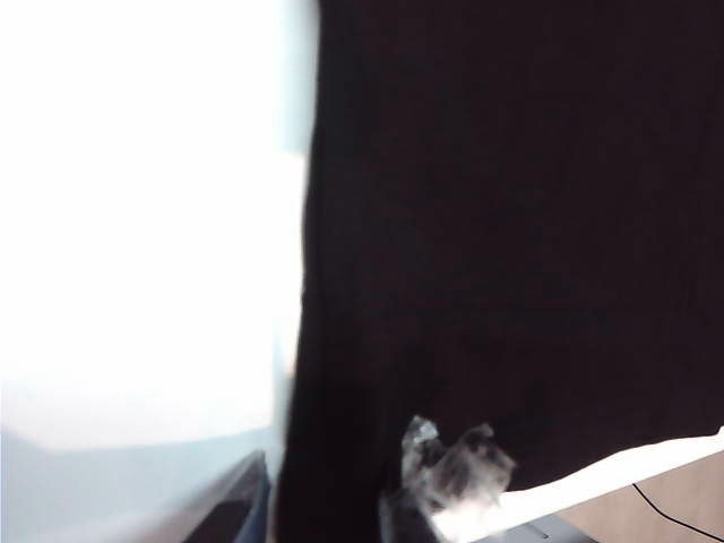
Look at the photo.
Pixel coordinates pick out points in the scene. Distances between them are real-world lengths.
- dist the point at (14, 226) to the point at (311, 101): 2 inches.
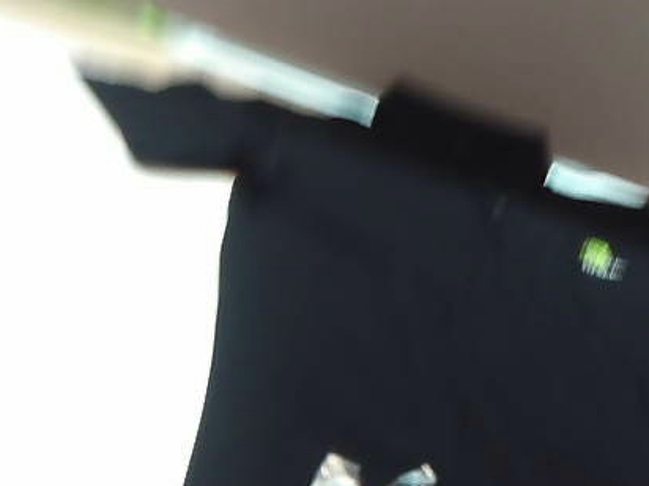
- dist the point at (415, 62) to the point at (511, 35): 4 inches.
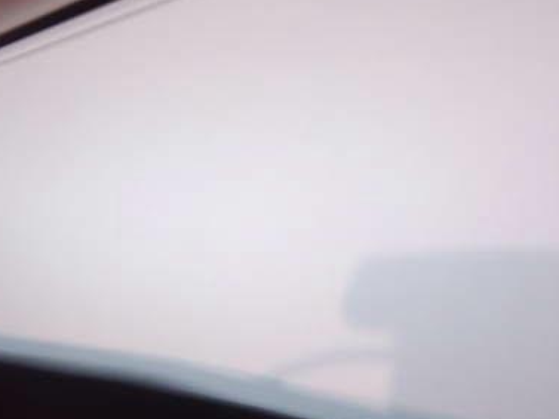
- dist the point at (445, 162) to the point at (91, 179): 8 inches.
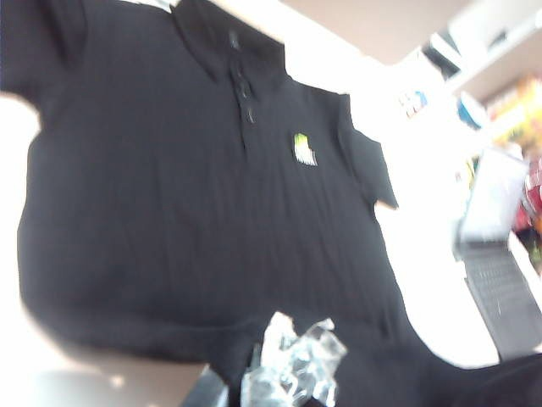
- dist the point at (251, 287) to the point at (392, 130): 24 inches.
